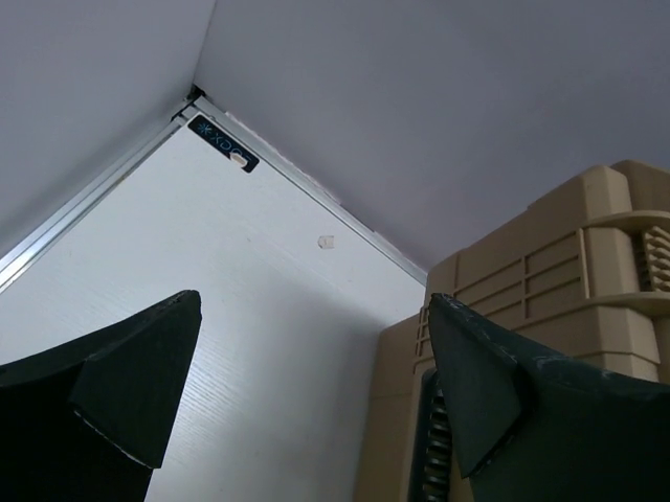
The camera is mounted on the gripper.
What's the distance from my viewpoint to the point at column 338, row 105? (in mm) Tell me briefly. 551 mm from the camera.
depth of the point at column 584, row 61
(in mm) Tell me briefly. Approximately 395 mm.
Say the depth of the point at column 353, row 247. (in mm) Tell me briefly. About 657 mm.
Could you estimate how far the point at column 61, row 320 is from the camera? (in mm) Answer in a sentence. That's 432 mm.
